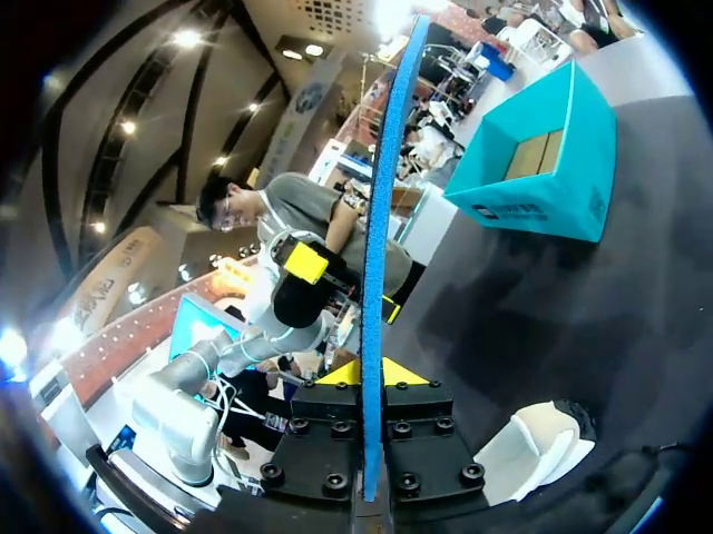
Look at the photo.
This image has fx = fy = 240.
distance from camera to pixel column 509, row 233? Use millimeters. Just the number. 445
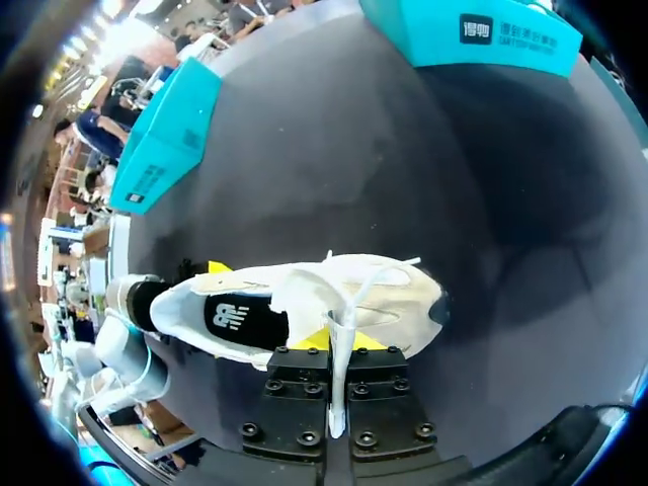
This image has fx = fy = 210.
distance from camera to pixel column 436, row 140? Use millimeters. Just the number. 194
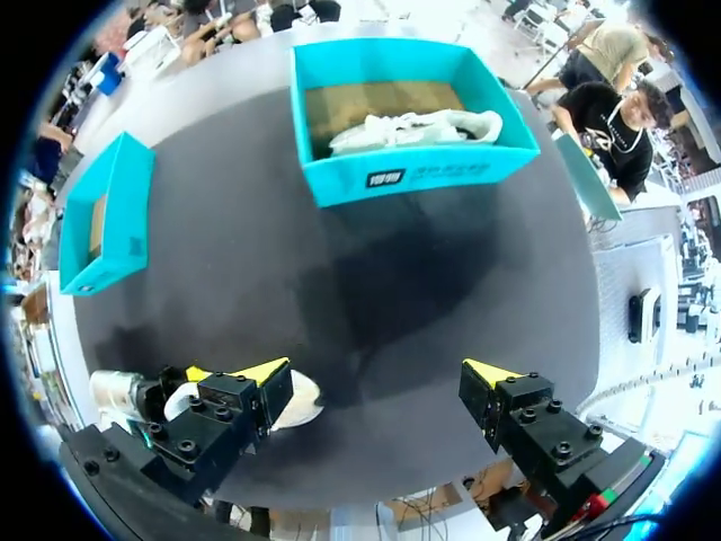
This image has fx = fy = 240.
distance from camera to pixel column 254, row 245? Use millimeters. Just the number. 364
